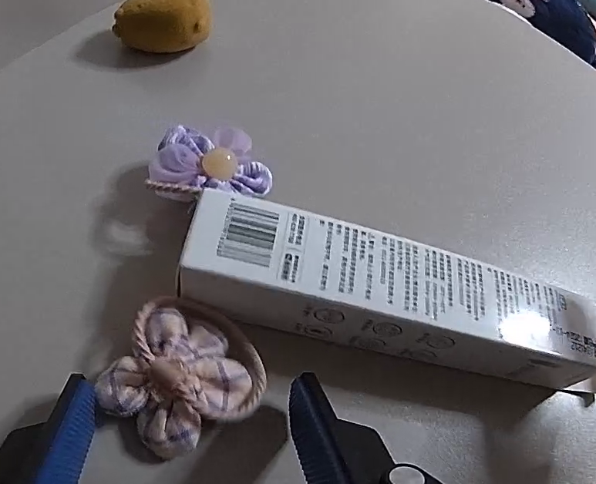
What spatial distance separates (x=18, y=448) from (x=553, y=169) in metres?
0.257

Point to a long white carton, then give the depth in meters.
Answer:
(385, 280), 0.126 meters

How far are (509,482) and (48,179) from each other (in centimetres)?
18.8

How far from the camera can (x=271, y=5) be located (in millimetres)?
257

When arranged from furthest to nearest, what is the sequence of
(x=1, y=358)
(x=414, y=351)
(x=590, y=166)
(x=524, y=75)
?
1. (x=524, y=75)
2. (x=590, y=166)
3. (x=414, y=351)
4. (x=1, y=358)

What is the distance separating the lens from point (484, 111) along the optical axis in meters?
0.239

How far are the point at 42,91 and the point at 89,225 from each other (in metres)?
0.082

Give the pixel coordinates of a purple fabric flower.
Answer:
[212,163]

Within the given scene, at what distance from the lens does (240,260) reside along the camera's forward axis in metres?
0.119

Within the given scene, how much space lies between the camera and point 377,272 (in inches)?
4.97

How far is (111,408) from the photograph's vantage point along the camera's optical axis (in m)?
0.108

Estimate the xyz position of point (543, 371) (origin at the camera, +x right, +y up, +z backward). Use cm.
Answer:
(8.3, -3.9, -13.8)

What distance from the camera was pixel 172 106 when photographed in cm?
18.6

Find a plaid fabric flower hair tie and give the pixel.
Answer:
[177, 391]

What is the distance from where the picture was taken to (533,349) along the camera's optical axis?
0.417ft

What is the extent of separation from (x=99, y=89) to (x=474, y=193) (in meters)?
0.167

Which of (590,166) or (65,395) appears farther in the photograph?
(590,166)

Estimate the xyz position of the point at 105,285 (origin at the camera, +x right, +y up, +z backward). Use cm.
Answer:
(-5.8, -1.3, -13.4)

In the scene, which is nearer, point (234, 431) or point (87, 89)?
point (234, 431)

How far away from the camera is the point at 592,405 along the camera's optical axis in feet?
0.493
